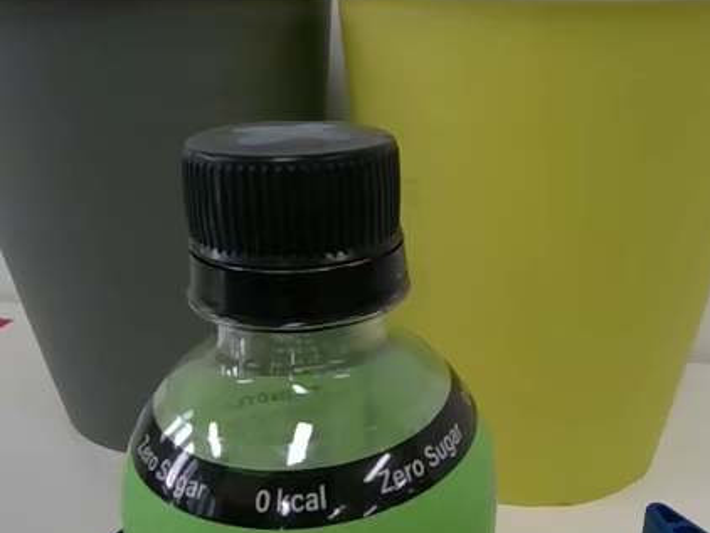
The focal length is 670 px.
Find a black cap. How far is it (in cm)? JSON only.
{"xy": [268, 224], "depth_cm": 8.1}
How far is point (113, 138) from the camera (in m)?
0.274
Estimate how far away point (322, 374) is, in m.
0.091
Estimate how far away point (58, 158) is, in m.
0.279
